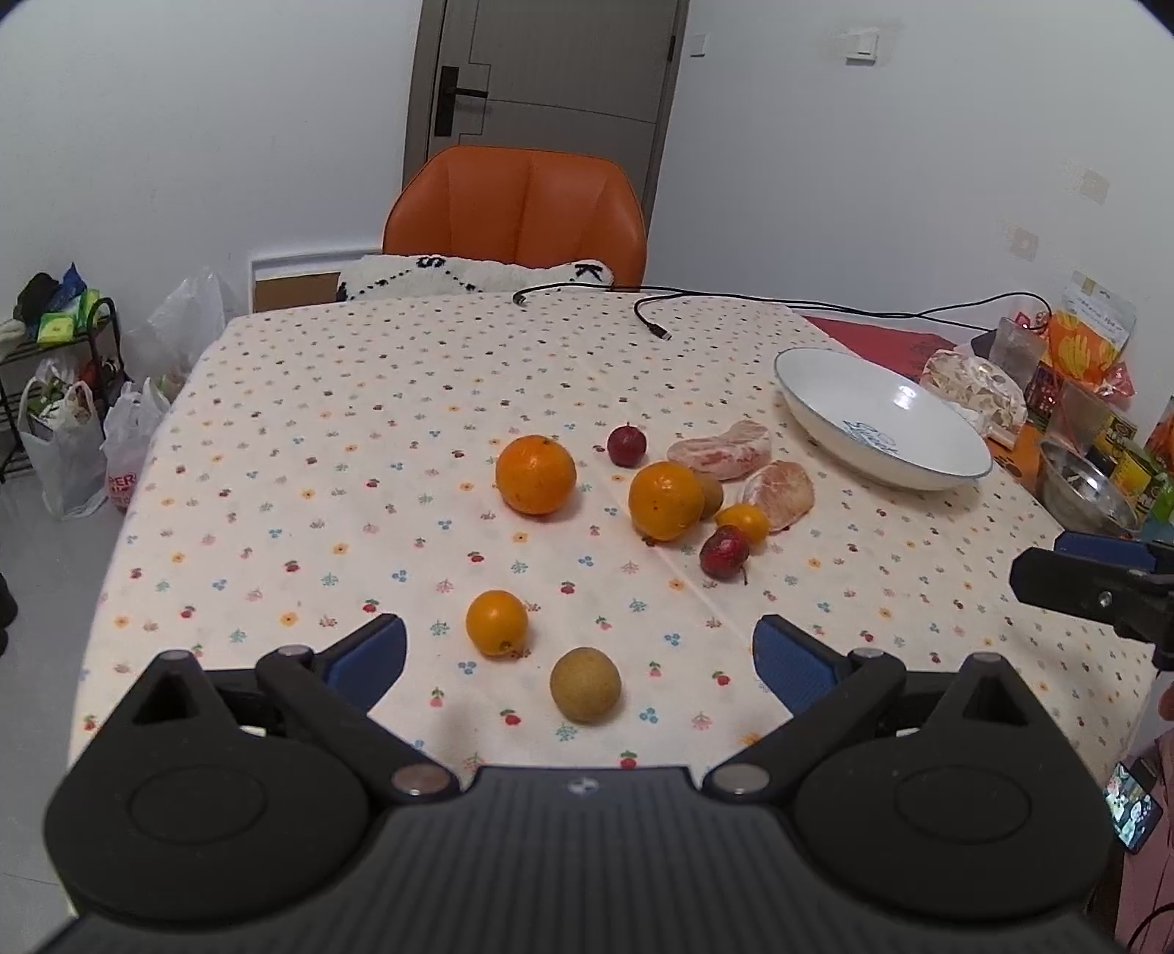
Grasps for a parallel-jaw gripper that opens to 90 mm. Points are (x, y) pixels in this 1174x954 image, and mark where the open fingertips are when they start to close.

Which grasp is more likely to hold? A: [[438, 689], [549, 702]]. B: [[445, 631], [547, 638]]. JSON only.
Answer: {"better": "B", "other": "misses"}

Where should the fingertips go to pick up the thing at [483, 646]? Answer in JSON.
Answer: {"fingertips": [[440, 632], [552, 638]]}

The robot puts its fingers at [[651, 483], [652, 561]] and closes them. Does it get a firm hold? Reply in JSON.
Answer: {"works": true}

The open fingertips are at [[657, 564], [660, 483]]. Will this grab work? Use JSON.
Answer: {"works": true}

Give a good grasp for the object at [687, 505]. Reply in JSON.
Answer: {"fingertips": [[585, 522], [733, 527]]}

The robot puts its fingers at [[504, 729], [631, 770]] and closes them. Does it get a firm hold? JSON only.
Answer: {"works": false, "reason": "misses"}

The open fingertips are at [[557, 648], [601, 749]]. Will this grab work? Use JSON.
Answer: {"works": true}

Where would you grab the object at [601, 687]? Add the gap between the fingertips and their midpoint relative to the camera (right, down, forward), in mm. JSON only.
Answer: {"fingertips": [[522, 679], [643, 710]], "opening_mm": 47, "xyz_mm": [0, 78, 197]}

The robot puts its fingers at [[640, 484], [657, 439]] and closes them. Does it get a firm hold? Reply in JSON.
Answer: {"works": false, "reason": "slips"}

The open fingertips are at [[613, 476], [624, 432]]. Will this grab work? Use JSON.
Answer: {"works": true}

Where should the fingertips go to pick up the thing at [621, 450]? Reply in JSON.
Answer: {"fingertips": [[596, 447], [652, 460]]}

